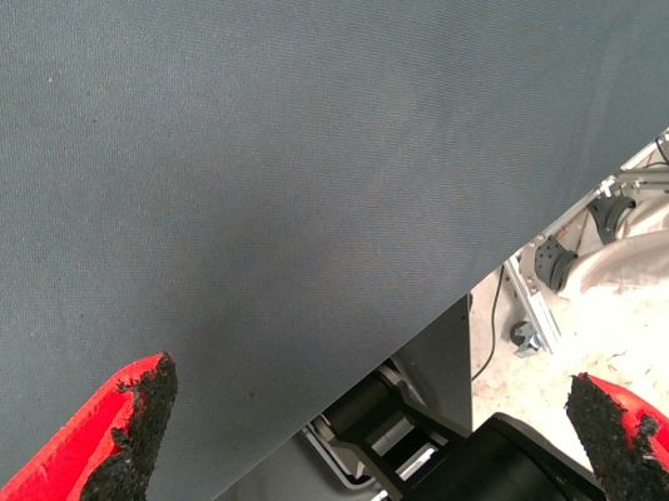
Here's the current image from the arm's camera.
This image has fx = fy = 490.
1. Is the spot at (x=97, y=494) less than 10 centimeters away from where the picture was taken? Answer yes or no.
Yes
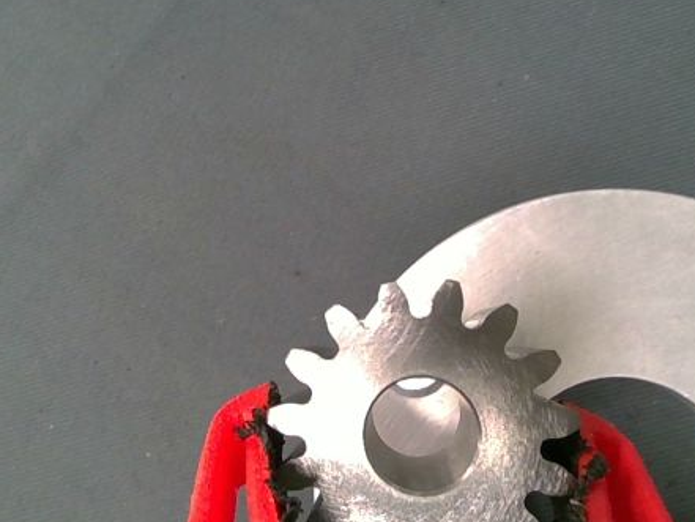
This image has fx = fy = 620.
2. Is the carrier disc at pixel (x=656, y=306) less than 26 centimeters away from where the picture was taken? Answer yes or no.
Yes
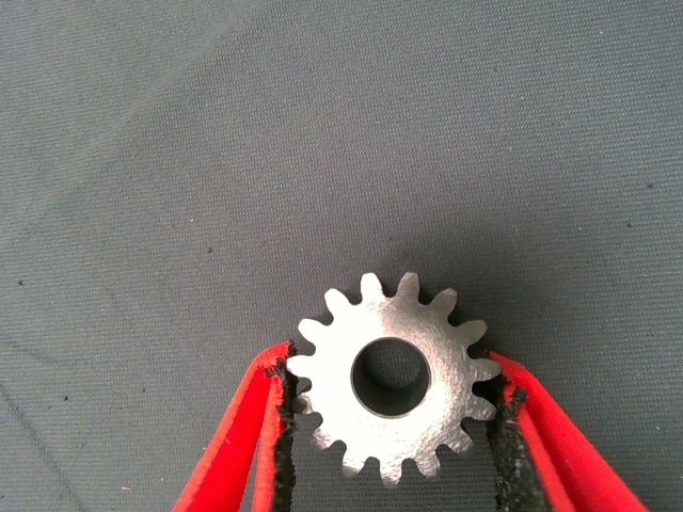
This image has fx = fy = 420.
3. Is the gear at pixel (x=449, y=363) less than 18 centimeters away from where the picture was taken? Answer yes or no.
Yes
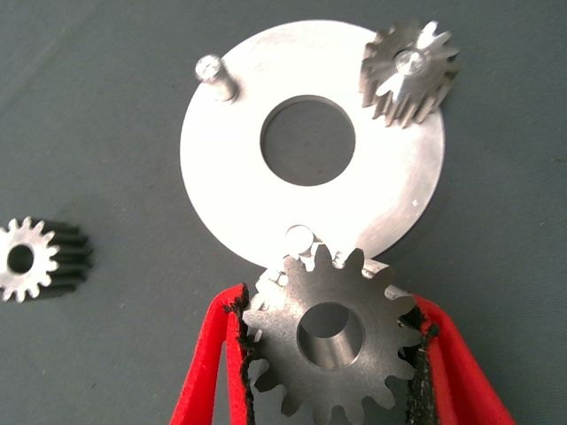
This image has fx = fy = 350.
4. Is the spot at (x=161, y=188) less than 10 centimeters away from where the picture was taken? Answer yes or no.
No
